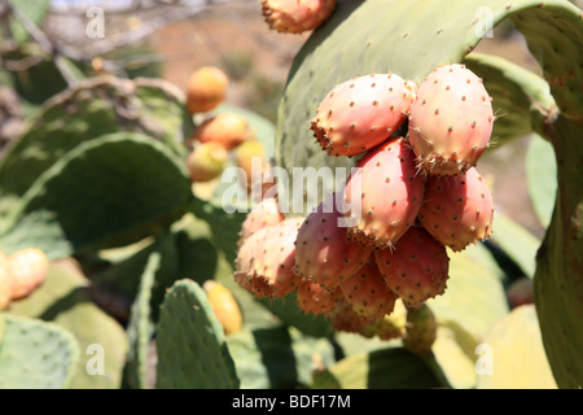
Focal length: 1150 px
Q: Estimate the pink prickly pear fruit near (450,121)'s real width, not how big it looks in the image.
A: 5.3 centimetres.
Q: Which is nearer to the camera, would you say: the pink prickly pear fruit near (450,121) or the yellow cactus fruit near (224,306)?
A: The pink prickly pear fruit.
Q: What distance is there between the yellow cactus fruit near (224,306) and the pink prickly pear fruit near (450,121)?
A: 48.5 centimetres.
